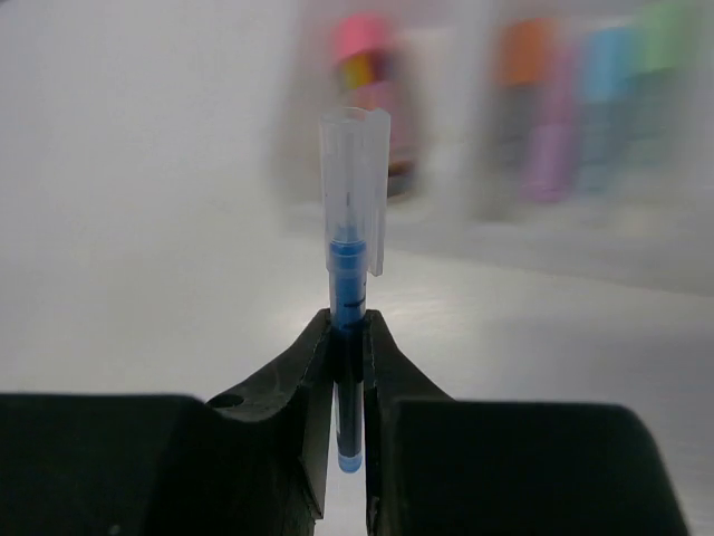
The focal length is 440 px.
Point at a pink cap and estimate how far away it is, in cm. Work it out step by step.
Location: (363, 32)
Edges: (333, 42), (389, 25)
Span in the image = √((389 - 333)² + (42 - 25)²) = 59 px
Physical span ≈ 4.0 cm
Distance = focal length × physical span / span in the image = 440 × 4.0 / 59 = 29.8 cm
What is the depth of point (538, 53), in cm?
27.8
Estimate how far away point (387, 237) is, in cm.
31.4
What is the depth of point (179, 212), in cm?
39.3
